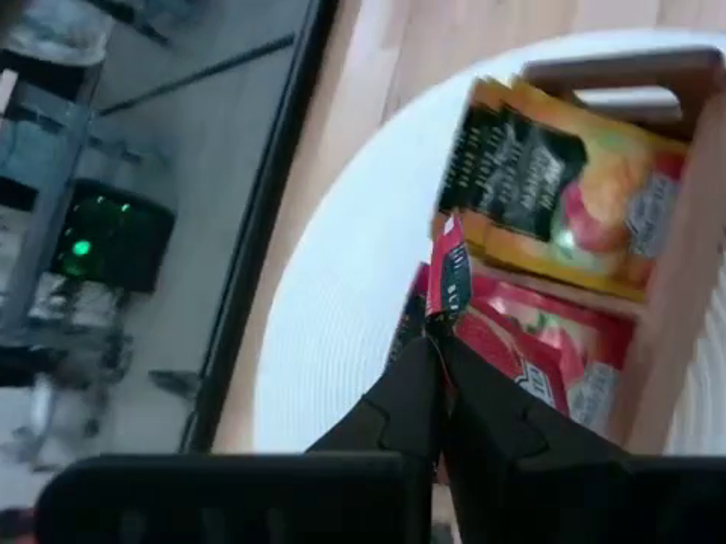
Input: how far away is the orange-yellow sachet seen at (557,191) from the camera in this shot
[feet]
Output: 0.6
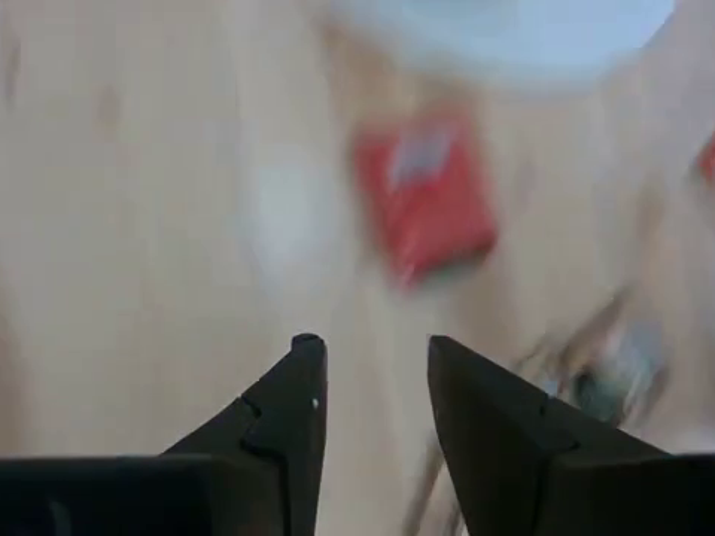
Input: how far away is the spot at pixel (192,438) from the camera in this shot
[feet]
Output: 0.2
